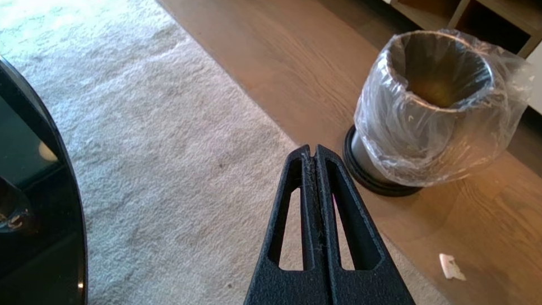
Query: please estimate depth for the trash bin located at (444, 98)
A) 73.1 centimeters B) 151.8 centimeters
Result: A) 73.1 centimeters
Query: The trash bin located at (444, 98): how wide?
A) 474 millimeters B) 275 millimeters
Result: B) 275 millimeters
